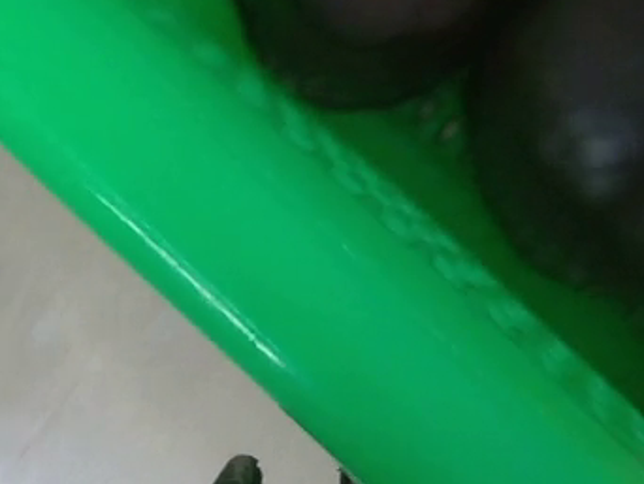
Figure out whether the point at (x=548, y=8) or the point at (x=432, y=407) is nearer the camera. point at (x=432, y=407)
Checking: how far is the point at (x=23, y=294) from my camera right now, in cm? 16.3
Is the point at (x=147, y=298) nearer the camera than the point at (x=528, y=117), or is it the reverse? point at (x=528, y=117)
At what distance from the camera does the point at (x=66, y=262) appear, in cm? 16.3
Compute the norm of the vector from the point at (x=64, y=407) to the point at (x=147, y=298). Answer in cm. 3.0
